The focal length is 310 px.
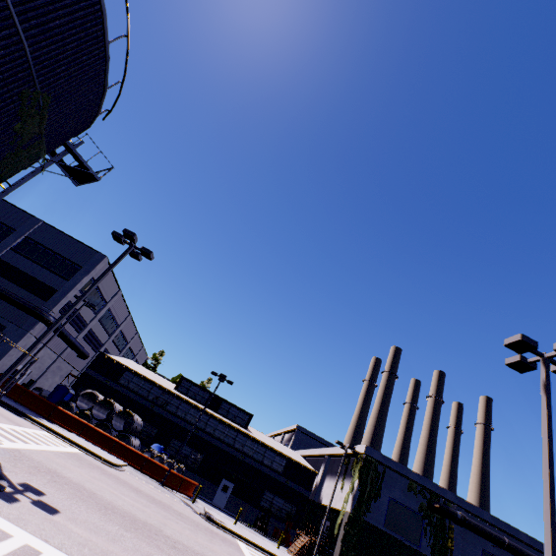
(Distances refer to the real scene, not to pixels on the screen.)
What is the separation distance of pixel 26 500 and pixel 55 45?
13.2 meters

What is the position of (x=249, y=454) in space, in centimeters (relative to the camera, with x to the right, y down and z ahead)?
(-335, 2083, 3666)

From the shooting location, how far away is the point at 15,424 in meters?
18.3

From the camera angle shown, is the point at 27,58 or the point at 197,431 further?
the point at 197,431

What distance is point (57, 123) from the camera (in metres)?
11.9

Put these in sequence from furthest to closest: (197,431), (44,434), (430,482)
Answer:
(197,431) > (430,482) > (44,434)

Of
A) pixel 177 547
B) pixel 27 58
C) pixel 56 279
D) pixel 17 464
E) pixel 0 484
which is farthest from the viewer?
pixel 56 279

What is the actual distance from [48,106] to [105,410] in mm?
31487

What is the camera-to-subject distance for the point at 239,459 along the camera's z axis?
118ft

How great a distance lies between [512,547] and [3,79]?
46330mm

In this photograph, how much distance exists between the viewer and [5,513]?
7.32 m

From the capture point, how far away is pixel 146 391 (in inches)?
1474

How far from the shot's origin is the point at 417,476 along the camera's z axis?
1180 inches

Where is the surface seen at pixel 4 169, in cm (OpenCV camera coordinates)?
(-958, -377, 1121)

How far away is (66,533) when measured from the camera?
7977 millimetres

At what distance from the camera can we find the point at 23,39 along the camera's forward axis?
8727 mm

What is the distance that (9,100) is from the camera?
9.38m

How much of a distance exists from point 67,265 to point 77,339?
9.70m

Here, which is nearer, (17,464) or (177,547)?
(17,464)

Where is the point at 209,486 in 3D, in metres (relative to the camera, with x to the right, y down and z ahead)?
(-7.90, 24.05, 35.72)

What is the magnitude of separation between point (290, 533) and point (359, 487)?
1147 centimetres

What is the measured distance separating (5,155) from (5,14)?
4.35 meters
